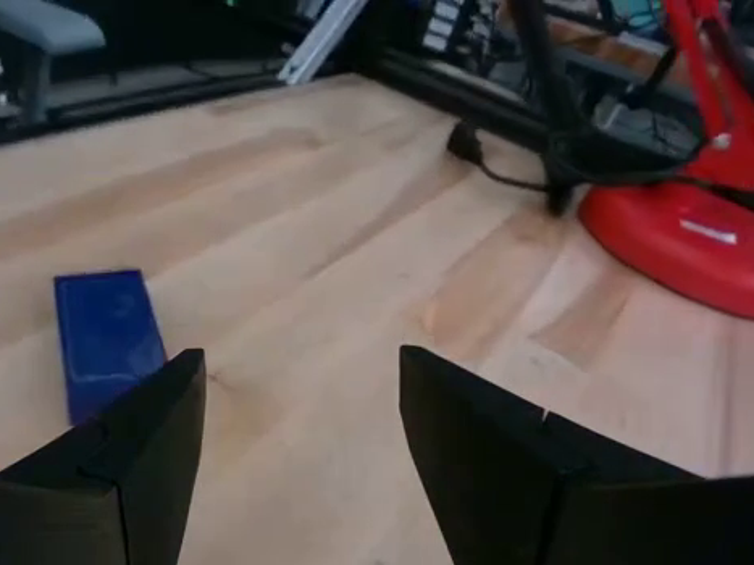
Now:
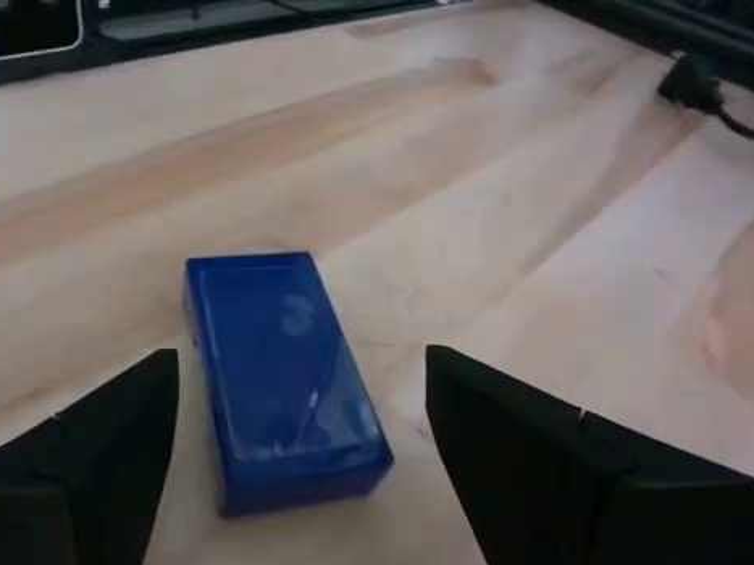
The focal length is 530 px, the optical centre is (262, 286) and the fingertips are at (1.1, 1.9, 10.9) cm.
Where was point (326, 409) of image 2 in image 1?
[134, 355]
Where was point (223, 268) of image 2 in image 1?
[78, 281]
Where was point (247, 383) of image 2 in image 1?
[86, 343]
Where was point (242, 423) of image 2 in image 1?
[79, 364]
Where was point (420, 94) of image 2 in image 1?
[257, 157]
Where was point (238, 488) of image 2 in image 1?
[74, 398]
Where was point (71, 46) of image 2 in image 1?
out of view
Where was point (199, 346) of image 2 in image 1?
[58, 326]
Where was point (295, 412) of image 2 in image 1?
[115, 357]
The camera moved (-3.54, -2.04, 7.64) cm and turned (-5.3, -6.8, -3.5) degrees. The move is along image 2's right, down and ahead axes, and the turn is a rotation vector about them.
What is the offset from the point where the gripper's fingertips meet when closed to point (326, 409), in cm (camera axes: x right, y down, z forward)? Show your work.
Match in image 1: (134, 355)
Lens distortion: small
Without the rotation = (134, 355) rotated by (5.3, 6.8, 3.5) degrees = (197, 299)
Parallax in x = 197 − 326 = -129 px
Pixels from centre = 197 − 262 = -65 px
Depth = (focal length × move right − pixels from centre × move ahead) ÷ parallax = (530 × (-3.54) − (-65) × 7.64) ÷ (-129) = (-1876.2 − (-496.6)) ÷ (-129) = -1379.6 ÷ (-129) = 10.7 cm
Right of the camera = (x − centre x) × depth ÷ focal length = (326 − 262) × 10.7 ÷ 530 = 1.3 cm
Down from the camera = (y − centre y) × depth ÷ focal length = (409 − 286) × 10.7 ÷ 530 = 2.5 cm
Offset = (right, down, depth) − fingertips = (1.3, 2.5, 10.7) − (1.1, 1.9, 10.9) = (0.2, 0.6, -0.2) cm
Is that point where the fingertips would close? yes
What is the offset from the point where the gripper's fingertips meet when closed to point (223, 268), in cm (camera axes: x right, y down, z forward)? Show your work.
Match in image 1: (78, 281)
Lens distortion: small
Without the rotation = (78, 281) rotated by (5.3, 6.8, 3.5) degrees = (147, 224)
Parallax in x = 147 − 223 = -76 px
Pixels from centre = 147 − 262 = -115 px
Depth = (focal length × move right − pixels from centre × move ahead) ÷ parallax = (530 × (-3.54) − (-115) × 7.64) ÷ (-76) = (-1876.2 − (-878.6)) ÷ (-76) = -997.6 ÷ (-76) = 13.1 cm
Right of the camera = (x − centre x) × depth ÷ focal length = (223 − 262) × 13.1 ÷ 530 = -1.0 cm
Down from the camera = (y − centre y) × depth ÷ focal length = (268 − 286) × 13.1 ÷ 530 = -0.4 cm
Offset = (right, down, depth) − fingertips = (-1.0, -0.4, 13.1) − (1.1, 1.9, 10.9) = (-2.1, -2.3, 2.2) cm
Is that point where the fingertips would close? no
